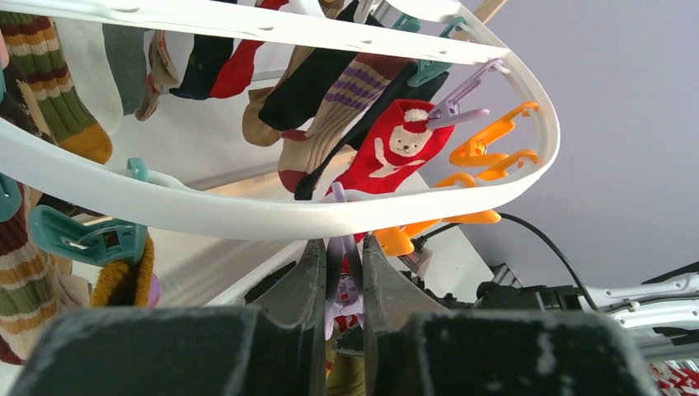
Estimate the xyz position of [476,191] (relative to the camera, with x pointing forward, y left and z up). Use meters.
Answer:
(0.161, -0.057, 0.003)

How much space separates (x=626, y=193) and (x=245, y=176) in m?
0.751

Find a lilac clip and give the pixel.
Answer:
(343, 262)

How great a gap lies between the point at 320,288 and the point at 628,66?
0.776 m

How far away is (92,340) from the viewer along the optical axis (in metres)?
0.033

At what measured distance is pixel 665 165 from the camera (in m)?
0.645

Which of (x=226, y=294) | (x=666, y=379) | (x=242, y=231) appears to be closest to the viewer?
(x=242, y=231)

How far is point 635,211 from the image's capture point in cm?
70.3

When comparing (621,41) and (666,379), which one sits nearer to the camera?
(621,41)

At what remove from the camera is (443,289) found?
800 mm

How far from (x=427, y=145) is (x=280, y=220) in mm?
234

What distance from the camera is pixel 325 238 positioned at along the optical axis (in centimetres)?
13.1

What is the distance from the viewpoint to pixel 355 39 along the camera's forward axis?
203mm

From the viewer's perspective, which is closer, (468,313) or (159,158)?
(468,313)

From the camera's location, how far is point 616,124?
2.190 feet

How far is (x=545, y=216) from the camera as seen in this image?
32.49 inches

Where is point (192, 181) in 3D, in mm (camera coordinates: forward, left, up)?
(610, 274, 31)

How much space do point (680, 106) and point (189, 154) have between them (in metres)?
0.858
